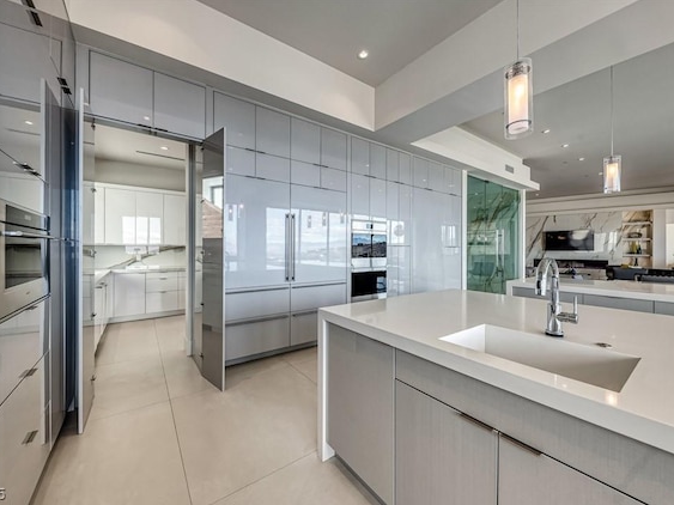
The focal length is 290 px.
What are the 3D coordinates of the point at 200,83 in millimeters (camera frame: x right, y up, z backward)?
(-1333, 1637, -2692)

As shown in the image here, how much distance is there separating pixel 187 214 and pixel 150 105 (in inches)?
48.0

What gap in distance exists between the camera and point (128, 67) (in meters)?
2.32

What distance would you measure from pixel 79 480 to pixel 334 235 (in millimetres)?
3083

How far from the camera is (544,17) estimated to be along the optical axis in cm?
220

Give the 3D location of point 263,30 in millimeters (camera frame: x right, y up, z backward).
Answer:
(-716, 2134, -2716)

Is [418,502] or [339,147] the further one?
[339,147]

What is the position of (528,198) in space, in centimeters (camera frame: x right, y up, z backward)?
(729, 209, -1148)

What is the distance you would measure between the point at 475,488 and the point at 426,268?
441 cm

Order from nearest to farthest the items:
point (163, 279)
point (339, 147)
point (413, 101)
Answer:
point (413, 101)
point (339, 147)
point (163, 279)

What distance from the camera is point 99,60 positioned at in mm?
2198

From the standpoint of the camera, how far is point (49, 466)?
155 cm

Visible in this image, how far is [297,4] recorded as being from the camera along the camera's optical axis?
2.41m

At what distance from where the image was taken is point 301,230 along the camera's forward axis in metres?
3.47

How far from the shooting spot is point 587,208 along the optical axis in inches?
421

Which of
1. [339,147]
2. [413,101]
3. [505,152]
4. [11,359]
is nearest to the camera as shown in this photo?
[11,359]

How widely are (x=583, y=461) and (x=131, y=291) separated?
18.9ft

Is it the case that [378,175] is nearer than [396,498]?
No

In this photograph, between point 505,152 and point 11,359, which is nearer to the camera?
point 11,359

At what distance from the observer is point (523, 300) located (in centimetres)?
211

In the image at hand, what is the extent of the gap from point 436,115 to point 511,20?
1.04m

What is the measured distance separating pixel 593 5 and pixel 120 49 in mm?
3417

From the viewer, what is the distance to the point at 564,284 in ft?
10.6
